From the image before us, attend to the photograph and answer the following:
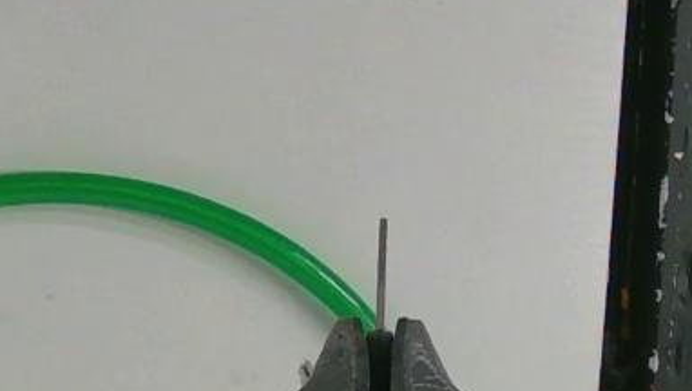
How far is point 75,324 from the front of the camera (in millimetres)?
291

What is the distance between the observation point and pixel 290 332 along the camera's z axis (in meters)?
0.309

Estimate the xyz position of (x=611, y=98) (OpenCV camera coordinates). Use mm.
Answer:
(118, -43, 342)

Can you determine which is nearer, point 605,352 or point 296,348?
point 296,348

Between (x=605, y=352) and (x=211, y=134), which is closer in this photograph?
(x=211, y=134)

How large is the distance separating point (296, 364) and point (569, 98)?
0.536 ft

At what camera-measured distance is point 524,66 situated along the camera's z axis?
0.333m

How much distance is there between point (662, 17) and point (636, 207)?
0.087 metres

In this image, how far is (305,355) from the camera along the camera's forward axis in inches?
12.21

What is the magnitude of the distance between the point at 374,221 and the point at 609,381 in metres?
0.133

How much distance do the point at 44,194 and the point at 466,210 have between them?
16.3 cm

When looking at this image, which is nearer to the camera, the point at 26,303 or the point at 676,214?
the point at 26,303

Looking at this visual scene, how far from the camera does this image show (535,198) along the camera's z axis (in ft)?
1.095

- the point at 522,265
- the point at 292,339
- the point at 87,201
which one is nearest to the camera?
the point at 87,201

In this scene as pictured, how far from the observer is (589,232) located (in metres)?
0.340

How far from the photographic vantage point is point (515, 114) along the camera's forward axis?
33.2cm

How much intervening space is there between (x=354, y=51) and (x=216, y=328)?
122 millimetres

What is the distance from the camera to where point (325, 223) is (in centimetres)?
31.2

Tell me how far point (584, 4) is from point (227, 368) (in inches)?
8.52

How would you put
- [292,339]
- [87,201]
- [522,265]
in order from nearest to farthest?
[87,201], [292,339], [522,265]

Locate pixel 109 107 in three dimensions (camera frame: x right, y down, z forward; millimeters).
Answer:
(-86, -32, 295)

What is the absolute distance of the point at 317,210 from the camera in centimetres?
31.2

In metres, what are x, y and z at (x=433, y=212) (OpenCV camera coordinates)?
(0.037, 0.007, 0.323)
